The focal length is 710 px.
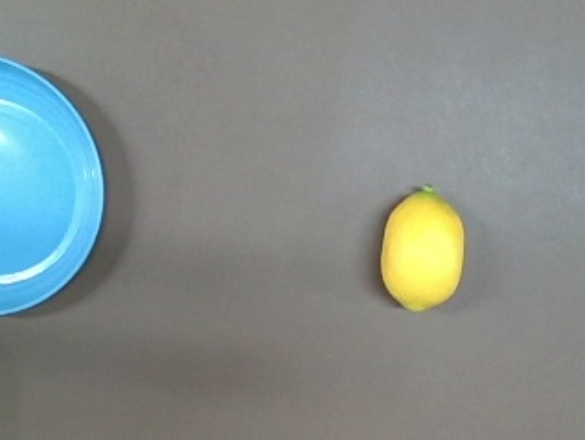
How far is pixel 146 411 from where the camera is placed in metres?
0.584

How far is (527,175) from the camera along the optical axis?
0.553m

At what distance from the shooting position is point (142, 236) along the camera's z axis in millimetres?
579

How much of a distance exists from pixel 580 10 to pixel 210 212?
32.4cm

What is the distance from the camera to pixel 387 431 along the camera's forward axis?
56.8 centimetres

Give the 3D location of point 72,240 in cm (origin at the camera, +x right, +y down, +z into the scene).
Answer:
(-17.0, 1.7, 56.8)

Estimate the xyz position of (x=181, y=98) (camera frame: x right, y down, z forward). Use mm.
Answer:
(-85, -93, 573)

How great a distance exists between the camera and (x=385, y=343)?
566 millimetres

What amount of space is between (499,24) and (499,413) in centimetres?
30.6

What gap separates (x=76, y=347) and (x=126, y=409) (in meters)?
0.065

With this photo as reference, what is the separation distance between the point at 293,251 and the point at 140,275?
124 mm

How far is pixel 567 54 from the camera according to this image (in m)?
0.547

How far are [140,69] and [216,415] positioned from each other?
0.922 ft

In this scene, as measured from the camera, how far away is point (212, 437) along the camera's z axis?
1.903 ft

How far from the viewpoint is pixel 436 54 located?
1.822ft

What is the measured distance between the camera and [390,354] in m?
0.566

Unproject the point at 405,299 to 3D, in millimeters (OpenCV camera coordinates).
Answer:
(82, 57, 509)

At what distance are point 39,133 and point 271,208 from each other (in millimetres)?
187
